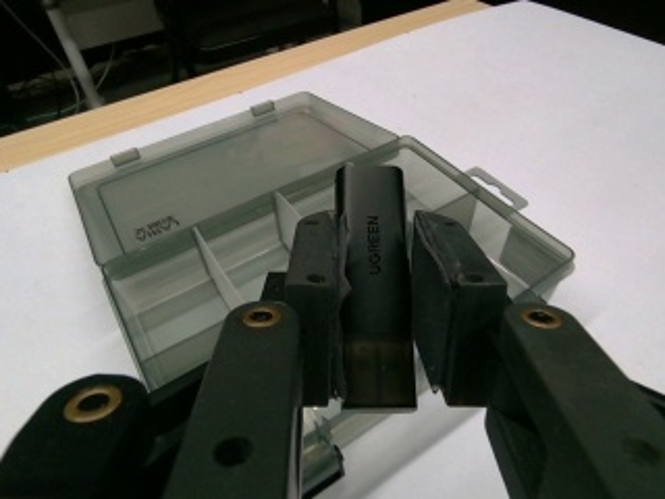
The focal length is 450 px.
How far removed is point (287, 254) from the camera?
10.75 inches

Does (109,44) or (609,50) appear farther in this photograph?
(109,44)

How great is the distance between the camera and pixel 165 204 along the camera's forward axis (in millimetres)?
306

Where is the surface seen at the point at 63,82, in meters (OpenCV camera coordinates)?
(-0.918, -0.571, 1.556)

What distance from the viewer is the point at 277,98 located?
40.1cm

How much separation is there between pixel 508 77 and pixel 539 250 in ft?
0.84

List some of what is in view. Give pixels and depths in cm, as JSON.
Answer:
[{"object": "black adapter", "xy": [375, 281], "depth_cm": 9.3}]

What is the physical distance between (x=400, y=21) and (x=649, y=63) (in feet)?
0.90

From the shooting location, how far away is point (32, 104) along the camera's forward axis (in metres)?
1.54

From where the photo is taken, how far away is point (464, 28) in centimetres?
49.3

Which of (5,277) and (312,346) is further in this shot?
(5,277)

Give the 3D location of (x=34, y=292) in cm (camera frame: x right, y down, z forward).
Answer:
(-17.4, 2.5, 26.7)

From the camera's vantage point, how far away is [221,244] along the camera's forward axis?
26.2cm

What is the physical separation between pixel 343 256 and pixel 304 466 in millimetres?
105

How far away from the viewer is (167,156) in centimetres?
34.4

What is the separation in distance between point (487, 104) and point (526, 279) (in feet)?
0.68

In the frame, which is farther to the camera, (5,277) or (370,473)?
(5,277)

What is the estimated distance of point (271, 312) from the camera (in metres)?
0.07
